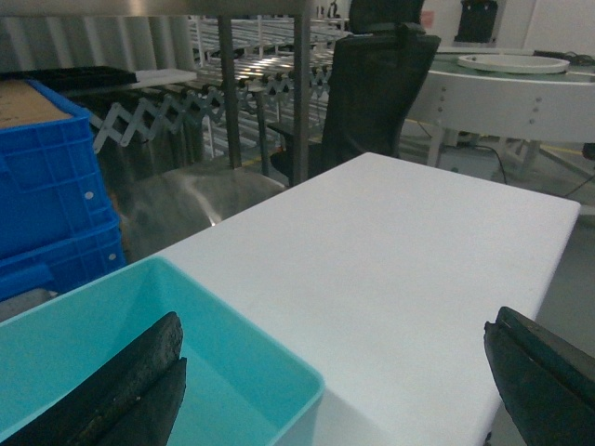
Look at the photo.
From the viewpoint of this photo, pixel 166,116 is 1581 mm away.
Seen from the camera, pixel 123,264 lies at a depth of 608 mm.
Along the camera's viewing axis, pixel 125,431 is 75 mm out.
